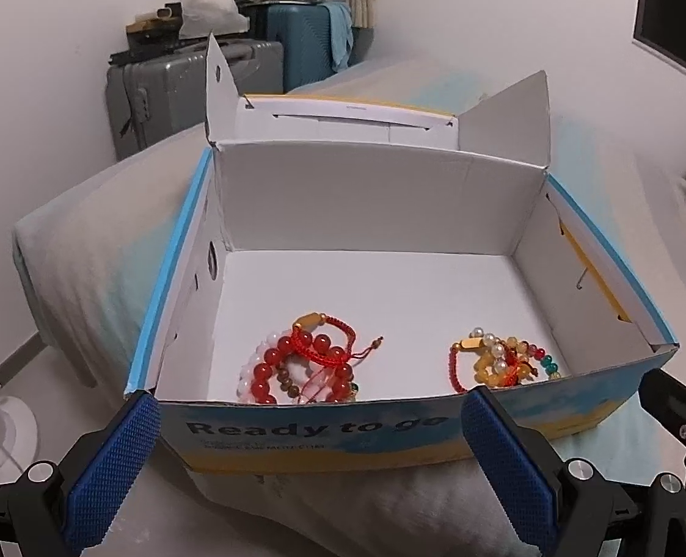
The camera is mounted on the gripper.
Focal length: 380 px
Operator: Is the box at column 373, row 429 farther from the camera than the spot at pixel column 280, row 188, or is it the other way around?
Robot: The spot at pixel column 280, row 188
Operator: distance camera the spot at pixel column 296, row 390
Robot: 26.2 centimeters
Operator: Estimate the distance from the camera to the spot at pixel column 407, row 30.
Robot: 118.1 centimeters
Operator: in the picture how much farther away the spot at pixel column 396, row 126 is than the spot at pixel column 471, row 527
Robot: 31.9 centimeters
